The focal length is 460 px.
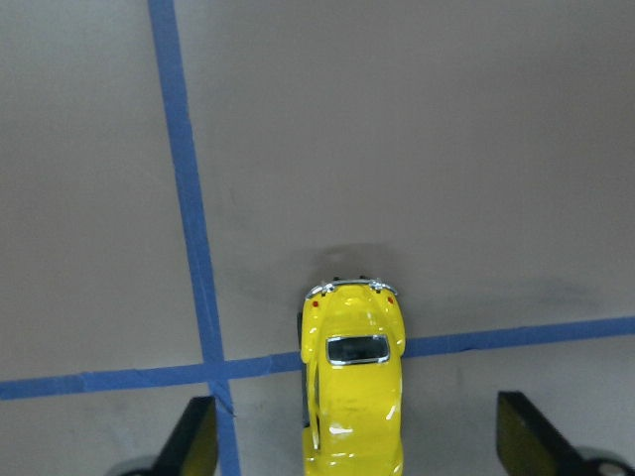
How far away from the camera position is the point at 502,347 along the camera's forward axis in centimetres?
23.1

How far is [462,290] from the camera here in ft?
0.729

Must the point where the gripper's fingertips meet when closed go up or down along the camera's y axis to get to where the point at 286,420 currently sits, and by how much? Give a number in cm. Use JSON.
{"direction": "down", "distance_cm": 3.4}

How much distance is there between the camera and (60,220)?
0.658 feet

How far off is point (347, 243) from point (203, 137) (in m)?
0.079

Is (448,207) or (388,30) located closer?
(388,30)

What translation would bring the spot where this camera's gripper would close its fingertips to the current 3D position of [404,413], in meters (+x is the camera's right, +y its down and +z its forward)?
(0.031, 0.032, 0.077)

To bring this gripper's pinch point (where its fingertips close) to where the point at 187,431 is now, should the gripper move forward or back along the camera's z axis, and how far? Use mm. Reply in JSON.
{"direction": "back", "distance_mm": 38}

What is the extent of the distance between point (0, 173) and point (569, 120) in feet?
0.819

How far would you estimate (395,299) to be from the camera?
209 mm

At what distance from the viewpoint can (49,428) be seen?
22.4cm

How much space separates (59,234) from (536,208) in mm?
217

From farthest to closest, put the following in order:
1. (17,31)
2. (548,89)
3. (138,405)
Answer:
1. (138,405)
2. (548,89)
3. (17,31)

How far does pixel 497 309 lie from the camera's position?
0.226m

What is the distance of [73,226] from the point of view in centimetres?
20.2

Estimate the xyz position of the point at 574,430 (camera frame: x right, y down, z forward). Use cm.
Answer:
(13.6, 10.6, 24.6)

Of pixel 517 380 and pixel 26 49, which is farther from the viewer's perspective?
pixel 517 380

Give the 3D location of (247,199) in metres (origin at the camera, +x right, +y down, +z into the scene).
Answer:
(-0.034, -0.016, 0.204)

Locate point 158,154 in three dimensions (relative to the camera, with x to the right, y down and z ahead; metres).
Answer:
(-0.071, -0.035, 0.197)

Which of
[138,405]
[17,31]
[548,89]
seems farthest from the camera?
[138,405]

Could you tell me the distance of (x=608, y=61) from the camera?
20.1cm

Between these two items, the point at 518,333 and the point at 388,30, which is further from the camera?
the point at 518,333

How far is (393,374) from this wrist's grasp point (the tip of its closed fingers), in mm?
40

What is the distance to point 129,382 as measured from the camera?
0.221 metres

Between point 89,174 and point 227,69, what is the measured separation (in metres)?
0.074

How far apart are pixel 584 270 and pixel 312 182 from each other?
14.1cm

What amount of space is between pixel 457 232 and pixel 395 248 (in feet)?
0.099
